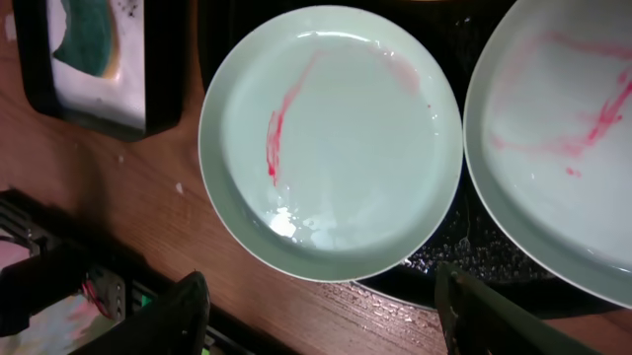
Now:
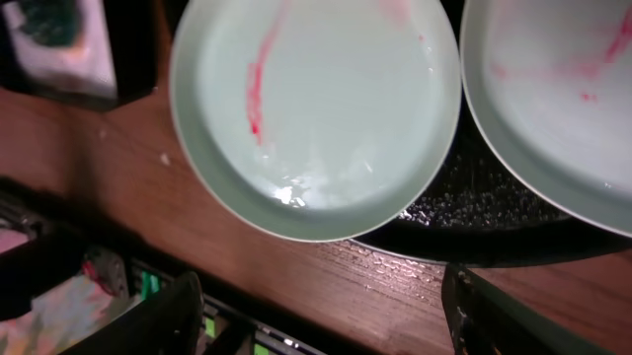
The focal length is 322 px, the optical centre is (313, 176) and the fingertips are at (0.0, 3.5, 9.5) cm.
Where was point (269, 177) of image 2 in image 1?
[280, 216]
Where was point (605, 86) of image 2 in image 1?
[586, 163]
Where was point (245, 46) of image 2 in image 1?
[270, 97]
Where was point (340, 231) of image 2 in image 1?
[343, 273]
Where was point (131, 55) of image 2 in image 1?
[164, 92]
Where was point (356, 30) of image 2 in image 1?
[372, 94]
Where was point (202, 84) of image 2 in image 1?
[228, 125]
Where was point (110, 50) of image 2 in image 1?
[144, 85]
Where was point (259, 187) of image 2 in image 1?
[270, 225]
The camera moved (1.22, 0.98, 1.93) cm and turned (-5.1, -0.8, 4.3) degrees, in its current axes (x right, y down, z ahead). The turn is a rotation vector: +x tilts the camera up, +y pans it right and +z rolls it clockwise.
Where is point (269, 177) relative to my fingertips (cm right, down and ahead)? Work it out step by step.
Match in image 1: (280, 216)
Lens distortion: small
Without the rotation = (280, 216) rotated by (5.1, 0.8, -4.3) degrees = (287, 189)
Parallax in x = 287 - 269 = 18 px
Pixels from centre = 287 - 313 = -26 px
Depth = (focal length · move right - pixels from centre · move ahead) / parallax = (322 · 1.22 - (-26) · 1.93) / 18 = (392.84 - (-50.18)) / 18 = 443.02 / 18 = 24.6 cm
Right of the camera = (x - centre x) · depth / focal length = (269 - 313) · 24.6 / 322 = -3.4 cm
Down from the camera = (y - centre y) · depth / focal length = (177 - 176) · 24.6 / 322 = 0.1 cm
From the fingertips = (right, down, depth) - fingertips = (-3.4, 0.1, 24.6) - (0.0, 3.5, 9.5) = (-3.4, -3.4, 15.1) cm
Between the fingers? no
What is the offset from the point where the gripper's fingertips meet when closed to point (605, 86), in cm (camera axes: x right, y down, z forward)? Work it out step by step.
Match in image 1: (586, 163)
Lens distortion: small
Without the rotation = (586, 163) rotated by (5.1, 0.8, -4.3) degrees = (594, 113)
Parallax in y = 113 - 86 = 27 px
Pixels from centre = 113 - 176 = -63 px
Depth = (focal length · move down - pixels from centre · move ahead) / parallax = (322 · 0.98 - (-63) · 1.93) / 27 = (315.56 - (-121.59)) / 27 = 437.15 / 27 = 16.2 cm
Right of the camera ≈ 14.9 cm
Down from the camera ≈ -4.6 cm
From the fingertips = (right, down, depth) - fingertips = (14.9, -4.6, 16.2) - (0.0, 3.5, 9.5) = (14.9, -8.1, 6.7) cm
Between the fingers? no
